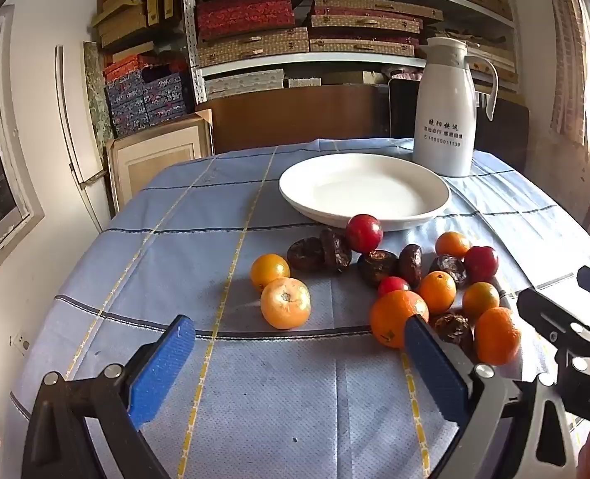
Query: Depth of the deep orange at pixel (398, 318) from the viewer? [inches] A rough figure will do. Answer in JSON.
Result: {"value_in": 7}
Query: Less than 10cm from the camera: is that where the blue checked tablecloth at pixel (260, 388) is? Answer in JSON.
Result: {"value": false}
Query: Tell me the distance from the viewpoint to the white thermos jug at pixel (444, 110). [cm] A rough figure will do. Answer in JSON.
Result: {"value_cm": 39}
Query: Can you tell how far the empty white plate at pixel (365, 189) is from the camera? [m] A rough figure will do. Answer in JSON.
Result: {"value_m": 0.40}
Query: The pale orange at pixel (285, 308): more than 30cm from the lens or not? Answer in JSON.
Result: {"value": false}
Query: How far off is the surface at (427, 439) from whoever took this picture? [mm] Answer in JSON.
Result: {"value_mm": 111}
